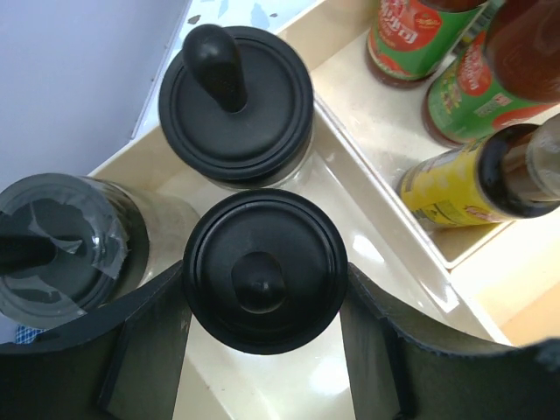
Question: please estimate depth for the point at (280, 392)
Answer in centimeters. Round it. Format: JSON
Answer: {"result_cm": 23}

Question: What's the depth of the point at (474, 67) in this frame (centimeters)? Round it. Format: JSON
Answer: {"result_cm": 16}

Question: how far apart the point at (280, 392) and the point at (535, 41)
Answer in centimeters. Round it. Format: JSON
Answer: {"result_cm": 24}

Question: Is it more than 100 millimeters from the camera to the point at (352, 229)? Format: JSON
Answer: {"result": true}

